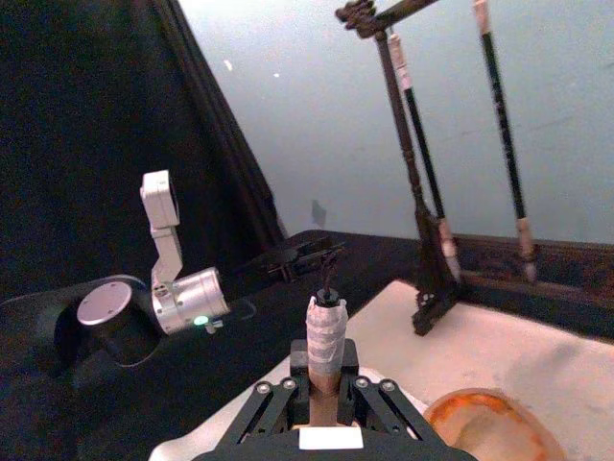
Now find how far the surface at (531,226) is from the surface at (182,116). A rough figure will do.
84 cm
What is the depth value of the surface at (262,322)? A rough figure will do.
62 cm
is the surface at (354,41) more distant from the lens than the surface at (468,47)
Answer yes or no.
yes
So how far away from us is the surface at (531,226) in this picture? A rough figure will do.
52 cm
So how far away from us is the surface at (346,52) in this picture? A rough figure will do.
63 cm
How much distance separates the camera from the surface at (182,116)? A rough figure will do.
98 cm
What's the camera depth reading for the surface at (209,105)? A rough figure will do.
100 cm
